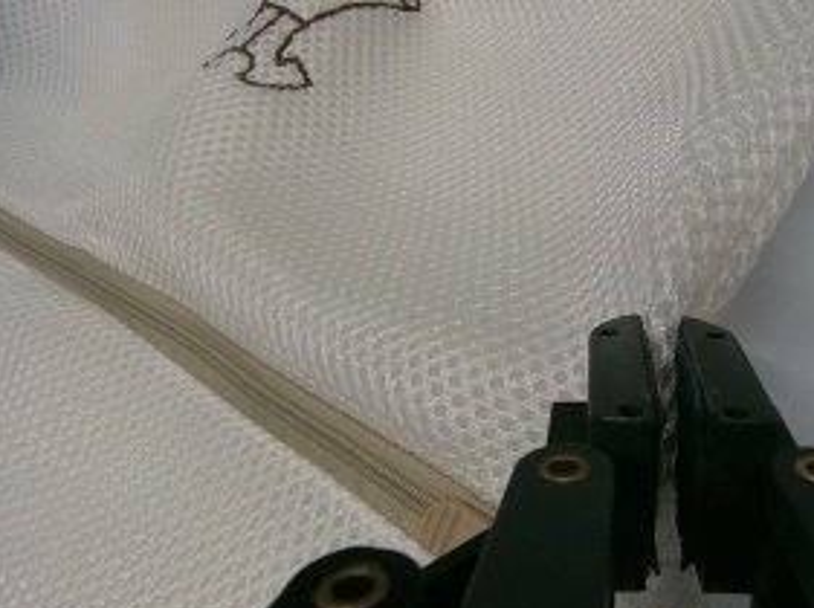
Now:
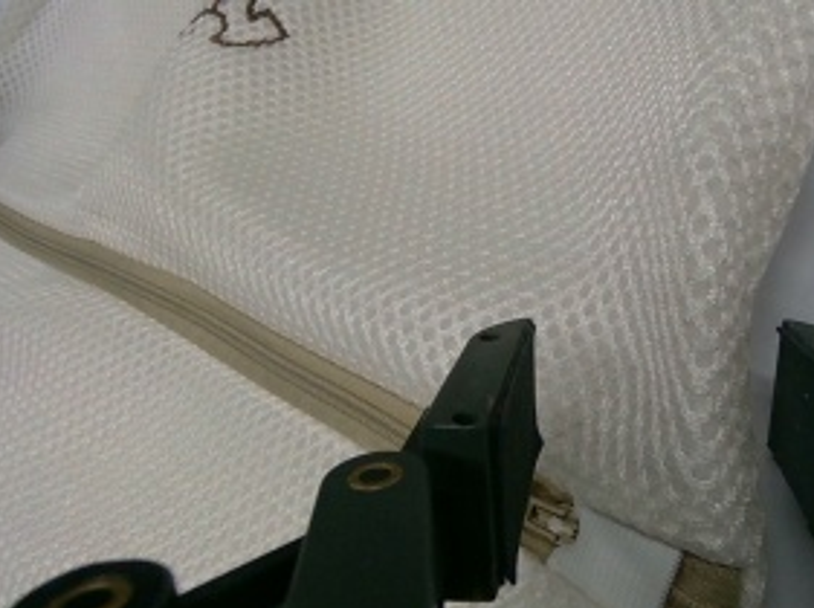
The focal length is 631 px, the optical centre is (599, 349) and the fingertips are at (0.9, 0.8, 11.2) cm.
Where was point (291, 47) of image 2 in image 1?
[313, 96]
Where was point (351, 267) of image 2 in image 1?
[346, 308]
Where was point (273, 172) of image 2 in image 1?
[280, 210]
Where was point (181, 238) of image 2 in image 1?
[179, 262]
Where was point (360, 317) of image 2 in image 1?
[351, 356]
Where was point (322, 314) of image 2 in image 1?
[314, 350]
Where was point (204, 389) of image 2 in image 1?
[186, 413]
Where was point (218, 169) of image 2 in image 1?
[226, 201]
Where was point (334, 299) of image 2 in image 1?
[326, 337]
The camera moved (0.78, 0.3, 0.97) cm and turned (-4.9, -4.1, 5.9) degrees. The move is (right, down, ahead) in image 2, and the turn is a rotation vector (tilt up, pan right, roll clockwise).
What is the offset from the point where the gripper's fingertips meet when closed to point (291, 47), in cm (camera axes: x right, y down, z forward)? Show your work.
Match in image 1: (313, 96)
Lens distortion: small
Without the rotation = (313, 96) rotated by (4.9, 4.1, -5.9) degrees = (329, 69)
Parallax in x = 329 - 291 = 38 px
Pixels from centre = 329 - 599 = -270 px
Depth = (focal length * move right - pixels from centre * move ahead) / parallax = (631 * 0.78 - (-270) * 0.97) / 38 = (492.18 - (-261.9)) / 38 = 754.08 / 38 = 19.8 cm
Right of the camera: about -9.8 cm
Down from the camera: about -9.6 cm
From the fingertips = (right, down, depth) - fingertips = (-9.8, -9.6, 19.8) - (0.9, 0.8, 11.2) = (-10.7, -10.4, 8.6) cm
Between the fingers? no
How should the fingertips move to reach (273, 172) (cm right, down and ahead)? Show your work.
Match in image 1: (280, 210)
Lens distortion: small
Without the rotation = (280, 210) rotated by (4.9, 4.1, -5.9) degrees = (314, 189)
Parallax in x = 314 - 273 = 41 px
Pixels from centre = 314 - 599 = -285 px
Depth = (focal length * move right - pixels from centre * move ahead) / parallax = (631 * 0.78 - (-285) * 0.97) / 41 = (492.18 - (-276.45)) / 41 = 768.63 / 41 = 18.7 cm
Right of the camera = (x - centre x) * depth / focal length = (273 - 599) * 18.7 / 631 = -9.7 cm
Down from the camera = (y - centre y) * depth / focal length = (172 - 349) * 18.7 / 631 = -5.2 cm
From the fingertips = (right, down, depth) - fingertips = (-9.7, -5.2, 18.7) - (0.9, 0.8, 11.2) = (-10.6, -6.0, 7.5) cm
Between the fingers? no
